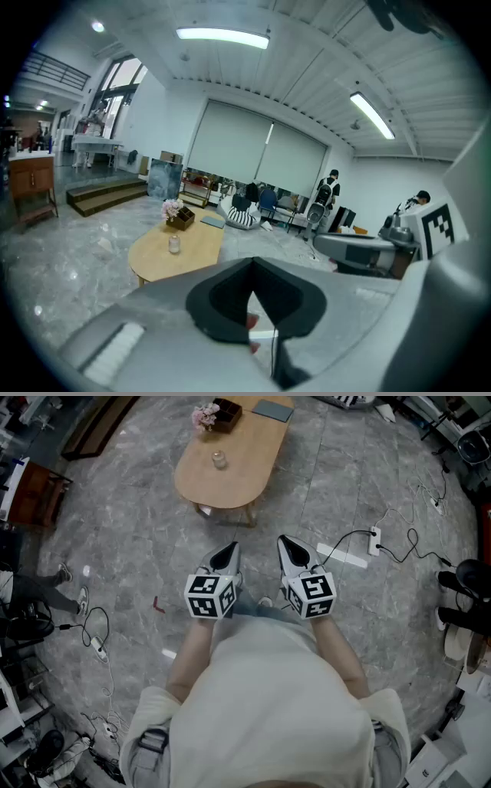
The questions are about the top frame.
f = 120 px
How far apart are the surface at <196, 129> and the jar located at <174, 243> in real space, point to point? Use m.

approximately 2.71 m

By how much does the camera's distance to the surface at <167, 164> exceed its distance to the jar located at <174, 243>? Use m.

approximately 1.34 m

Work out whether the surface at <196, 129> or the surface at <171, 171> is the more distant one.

the surface at <196, 129>

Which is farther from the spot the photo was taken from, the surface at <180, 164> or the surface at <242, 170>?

the surface at <242, 170>

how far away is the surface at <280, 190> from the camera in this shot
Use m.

approximately 2.91 m

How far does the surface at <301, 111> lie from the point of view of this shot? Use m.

approximately 2.18 m

